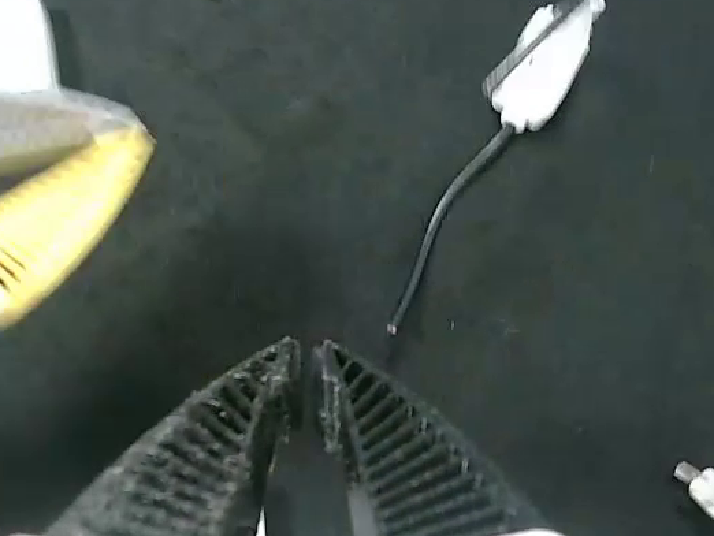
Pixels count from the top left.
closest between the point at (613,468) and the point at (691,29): the point at (613,468)
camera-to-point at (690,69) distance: 0.33 meters
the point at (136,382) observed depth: 0.26 meters
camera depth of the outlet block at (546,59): 0.30 meters
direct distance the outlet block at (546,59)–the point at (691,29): 0.10 meters
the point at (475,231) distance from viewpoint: 0.30 meters
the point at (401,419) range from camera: 0.11 meters
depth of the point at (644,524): 0.28 meters
